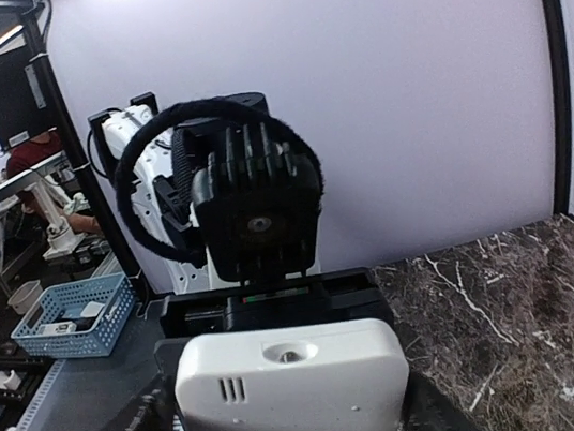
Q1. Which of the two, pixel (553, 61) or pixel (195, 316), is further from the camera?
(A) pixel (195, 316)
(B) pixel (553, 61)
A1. B

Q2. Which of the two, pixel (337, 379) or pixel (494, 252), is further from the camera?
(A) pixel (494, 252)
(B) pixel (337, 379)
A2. A

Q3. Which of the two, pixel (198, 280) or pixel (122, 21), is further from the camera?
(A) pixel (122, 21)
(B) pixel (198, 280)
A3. A

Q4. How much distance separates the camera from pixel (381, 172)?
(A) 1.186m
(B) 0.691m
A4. B

